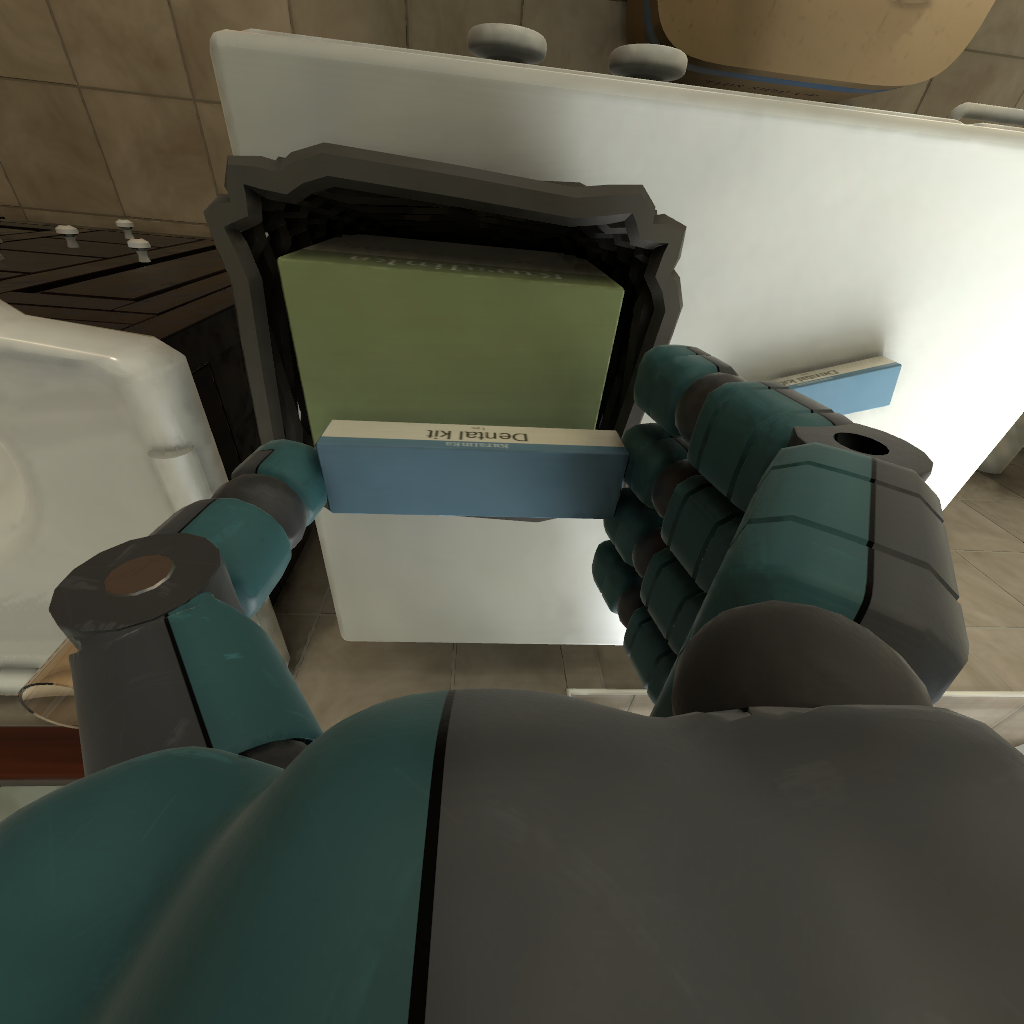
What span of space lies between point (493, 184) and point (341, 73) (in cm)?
13.6

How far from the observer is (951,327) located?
0.983 feet

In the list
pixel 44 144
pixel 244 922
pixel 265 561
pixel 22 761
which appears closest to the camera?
pixel 244 922

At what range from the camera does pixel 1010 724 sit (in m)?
0.689

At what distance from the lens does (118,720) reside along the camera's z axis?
0.246 feet

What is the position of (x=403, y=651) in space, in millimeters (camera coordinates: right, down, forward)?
(-148, 191, 605)

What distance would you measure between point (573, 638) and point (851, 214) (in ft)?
1.325

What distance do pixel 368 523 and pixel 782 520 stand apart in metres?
0.350

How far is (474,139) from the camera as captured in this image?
0.230 metres

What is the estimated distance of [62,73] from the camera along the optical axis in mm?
780

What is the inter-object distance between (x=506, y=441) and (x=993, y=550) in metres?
1.262

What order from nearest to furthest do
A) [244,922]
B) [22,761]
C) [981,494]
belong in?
[244,922], [22,761], [981,494]

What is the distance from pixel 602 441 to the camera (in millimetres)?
164

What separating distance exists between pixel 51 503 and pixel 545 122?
48.0 centimetres

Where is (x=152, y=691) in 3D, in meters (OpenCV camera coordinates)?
(-0.063, 0.031, 0.078)

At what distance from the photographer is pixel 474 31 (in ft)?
0.907

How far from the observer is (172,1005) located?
0.021 m

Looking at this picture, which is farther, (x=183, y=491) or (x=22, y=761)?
(x=22, y=761)

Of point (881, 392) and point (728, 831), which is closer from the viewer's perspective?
point (728, 831)

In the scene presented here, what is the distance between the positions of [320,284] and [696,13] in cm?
85.7

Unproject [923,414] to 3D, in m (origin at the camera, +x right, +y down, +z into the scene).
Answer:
(0.314, -0.074, 0.338)

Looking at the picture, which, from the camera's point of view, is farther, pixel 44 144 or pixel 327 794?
pixel 44 144

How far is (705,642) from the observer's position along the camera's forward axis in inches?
2.14
